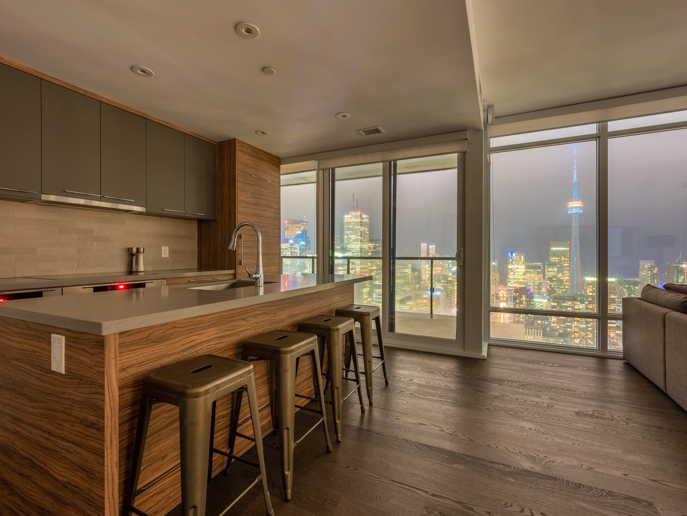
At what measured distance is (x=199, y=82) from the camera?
2612mm

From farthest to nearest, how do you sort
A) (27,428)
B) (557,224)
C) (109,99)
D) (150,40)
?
(557,224) > (109,99) > (150,40) > (27,428)

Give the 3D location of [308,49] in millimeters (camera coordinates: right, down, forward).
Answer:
(-227, -1382, 2137)

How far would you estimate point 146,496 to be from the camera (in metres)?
1.31

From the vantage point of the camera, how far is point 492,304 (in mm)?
4017

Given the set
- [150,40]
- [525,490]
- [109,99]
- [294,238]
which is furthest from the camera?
[294,238]

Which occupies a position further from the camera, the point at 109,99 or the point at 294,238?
the point at 294,238

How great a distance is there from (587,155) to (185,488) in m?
4.60

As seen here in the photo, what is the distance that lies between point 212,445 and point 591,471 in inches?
75.0

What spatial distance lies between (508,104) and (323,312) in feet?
10.0

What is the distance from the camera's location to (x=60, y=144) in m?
2.64

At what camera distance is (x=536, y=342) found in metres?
3.80

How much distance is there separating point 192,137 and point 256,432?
3.53 meters

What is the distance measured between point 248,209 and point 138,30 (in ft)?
7.38

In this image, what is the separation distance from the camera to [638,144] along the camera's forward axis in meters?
3.41

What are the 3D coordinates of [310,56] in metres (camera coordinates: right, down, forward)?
(-0.22, -1.39, 2.22)

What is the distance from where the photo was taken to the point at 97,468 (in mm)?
1093

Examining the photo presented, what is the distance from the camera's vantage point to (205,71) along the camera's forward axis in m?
2.46

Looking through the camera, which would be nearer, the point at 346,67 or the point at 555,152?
the point at 346,67

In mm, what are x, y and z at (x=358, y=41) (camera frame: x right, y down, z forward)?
(97, -1381, 2044)

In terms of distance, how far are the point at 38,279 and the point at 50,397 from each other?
6.48ft

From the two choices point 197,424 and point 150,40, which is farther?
point 150,40

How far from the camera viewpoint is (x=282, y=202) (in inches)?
191
